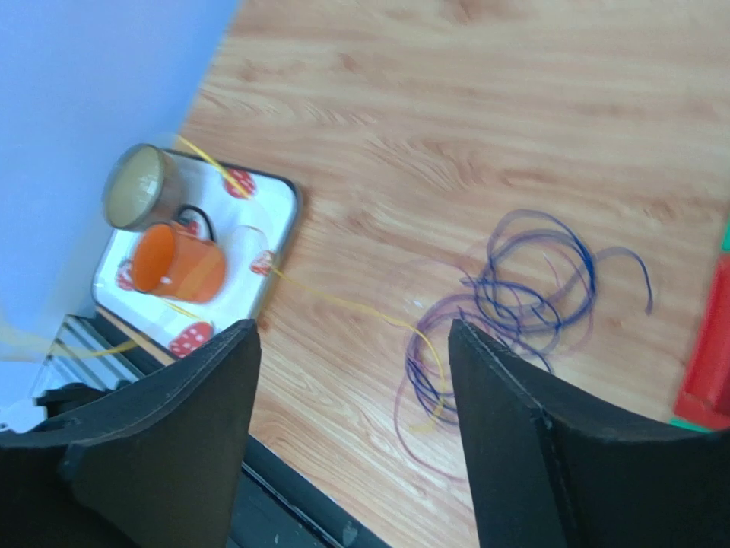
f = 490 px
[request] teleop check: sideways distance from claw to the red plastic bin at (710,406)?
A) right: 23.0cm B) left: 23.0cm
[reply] A
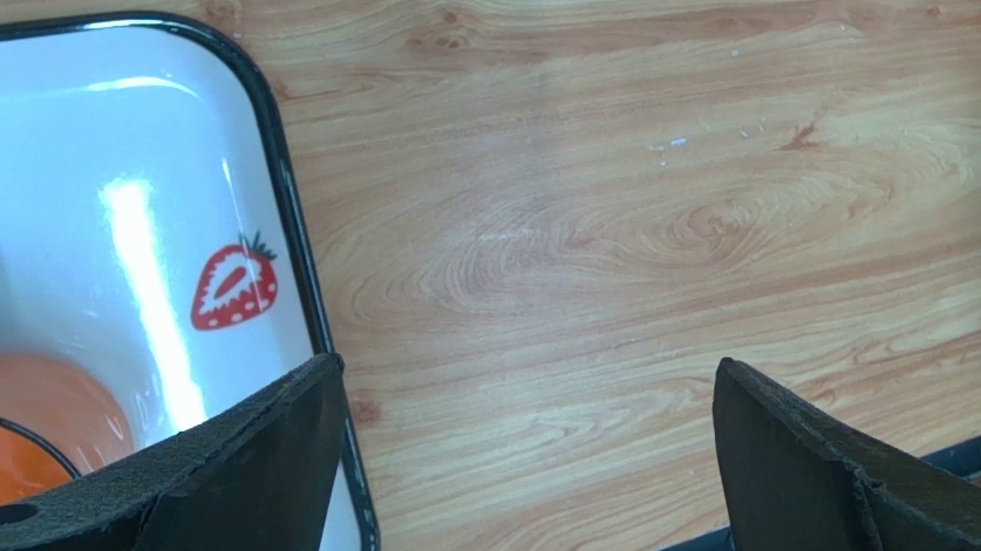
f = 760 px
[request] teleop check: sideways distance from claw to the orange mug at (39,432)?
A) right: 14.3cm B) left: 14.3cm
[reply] B
